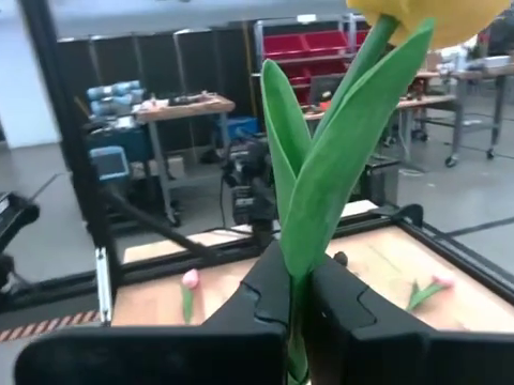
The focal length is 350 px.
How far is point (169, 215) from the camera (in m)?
2.969
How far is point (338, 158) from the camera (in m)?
0.080
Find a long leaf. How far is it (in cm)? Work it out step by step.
Position in the image: (344, 145)
Endpoints: (326, 130), (370, 153)
Apparent span = √((370 − 326)² + (153 − 130)²) = 50 px
Real span ≈ 1.2 cm
Depth = focal length × real span / apparent span = 350 × 1.2 / 50 = 8.4 cm
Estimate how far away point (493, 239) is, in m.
2.357
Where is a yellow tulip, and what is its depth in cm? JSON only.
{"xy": [463, 16], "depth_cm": 8.6}
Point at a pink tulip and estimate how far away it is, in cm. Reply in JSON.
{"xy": [192, 278], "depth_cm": 75.1}
